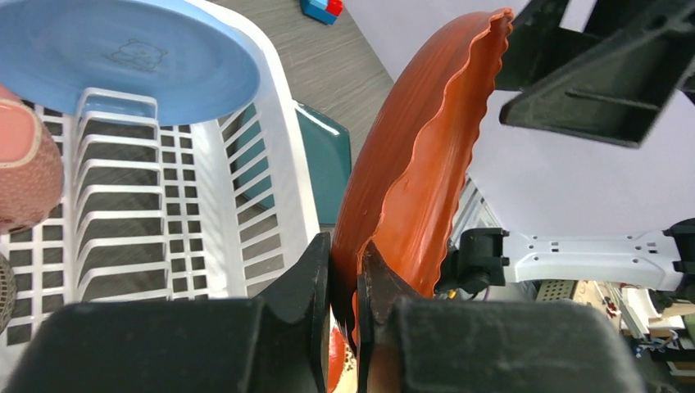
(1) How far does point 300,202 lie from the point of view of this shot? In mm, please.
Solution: Point 300,202 is at a depth of 320 mm.
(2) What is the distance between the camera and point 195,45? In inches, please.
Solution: In this image, the depth of point 195,45 is roughly 12.2 in.
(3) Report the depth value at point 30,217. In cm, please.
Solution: In this image, the depth of point 30,217 is roughly 27.7 cm.
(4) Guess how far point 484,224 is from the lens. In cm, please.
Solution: Point 484,224 is at a depth of 81.2 cm.
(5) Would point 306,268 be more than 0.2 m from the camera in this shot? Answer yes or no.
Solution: No.
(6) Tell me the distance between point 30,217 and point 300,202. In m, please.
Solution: The distance of point 30,217 from point 300,202 is about 0.212 m.
